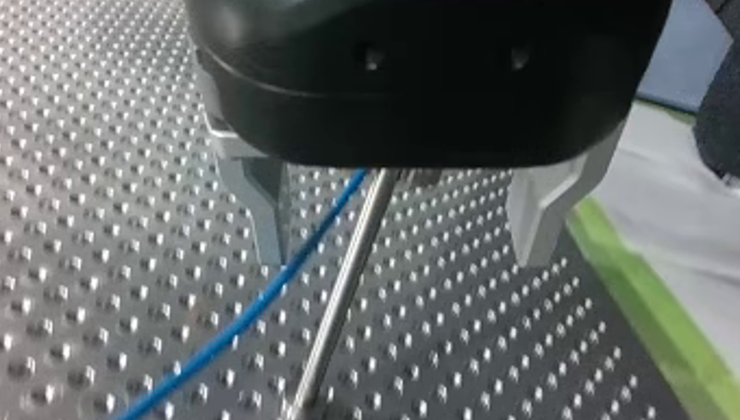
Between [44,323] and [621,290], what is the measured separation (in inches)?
12.69

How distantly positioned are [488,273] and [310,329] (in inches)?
5.13

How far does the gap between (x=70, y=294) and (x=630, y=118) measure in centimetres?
70.8

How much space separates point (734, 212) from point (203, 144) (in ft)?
1.66

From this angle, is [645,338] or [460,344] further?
[645,338]

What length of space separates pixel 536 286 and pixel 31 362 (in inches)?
10.59

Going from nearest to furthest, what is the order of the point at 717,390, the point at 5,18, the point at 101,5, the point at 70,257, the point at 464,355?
the point at 70,257 → the point at 464,355 → the point at 717,390 → the point at 5,18 → the point at 101,5

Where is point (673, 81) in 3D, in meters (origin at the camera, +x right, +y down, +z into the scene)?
(0.427, -0.181, 0.949)

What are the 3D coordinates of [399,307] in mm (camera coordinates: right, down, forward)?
(14, 48, 325)

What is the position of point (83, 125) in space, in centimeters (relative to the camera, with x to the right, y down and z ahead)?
(-16.5, -4.9, 37.8)

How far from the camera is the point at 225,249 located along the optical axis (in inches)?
12.62

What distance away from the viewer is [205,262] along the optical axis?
0.31 meters

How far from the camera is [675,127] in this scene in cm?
83.9

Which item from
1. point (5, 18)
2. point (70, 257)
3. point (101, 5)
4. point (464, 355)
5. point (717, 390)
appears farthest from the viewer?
point (101, 5)

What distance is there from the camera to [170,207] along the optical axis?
1.102 feet

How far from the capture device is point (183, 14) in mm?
604

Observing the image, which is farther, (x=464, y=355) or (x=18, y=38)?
(x=18, y=38)

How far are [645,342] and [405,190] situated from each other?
0.17 metres

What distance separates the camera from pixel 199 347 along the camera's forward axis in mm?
261

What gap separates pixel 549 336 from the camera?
345 mm

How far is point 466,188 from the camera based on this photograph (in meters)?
0.47

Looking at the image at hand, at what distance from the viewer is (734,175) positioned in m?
0.77
